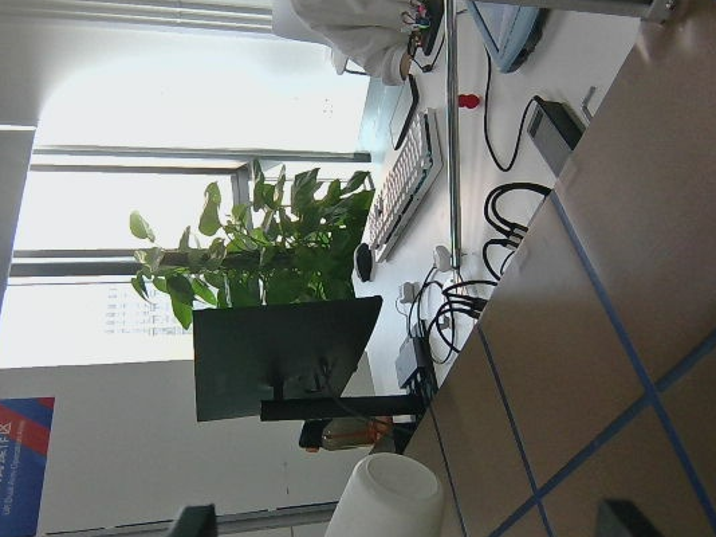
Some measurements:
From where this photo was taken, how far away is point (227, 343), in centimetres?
106.0 cm

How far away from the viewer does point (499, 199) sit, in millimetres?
902 mm

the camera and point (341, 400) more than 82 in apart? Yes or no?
no

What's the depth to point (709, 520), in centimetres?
45.3 cm

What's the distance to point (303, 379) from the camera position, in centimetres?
121.2 cm

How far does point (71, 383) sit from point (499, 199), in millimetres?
2294 mm

